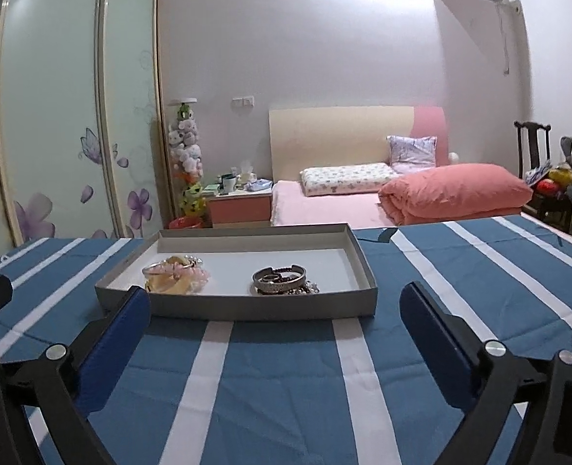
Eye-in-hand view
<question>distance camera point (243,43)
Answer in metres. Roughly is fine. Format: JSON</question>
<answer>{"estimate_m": 2.02}</answer>
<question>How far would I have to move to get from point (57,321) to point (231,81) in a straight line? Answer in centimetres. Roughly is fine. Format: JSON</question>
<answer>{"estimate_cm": 226}</answer>
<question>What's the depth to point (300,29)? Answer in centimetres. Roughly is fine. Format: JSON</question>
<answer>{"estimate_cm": 198}</answer>
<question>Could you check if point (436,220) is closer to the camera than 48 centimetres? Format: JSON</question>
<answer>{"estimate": false}</answer>
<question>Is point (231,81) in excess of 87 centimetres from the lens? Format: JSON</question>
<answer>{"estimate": true}</answer>
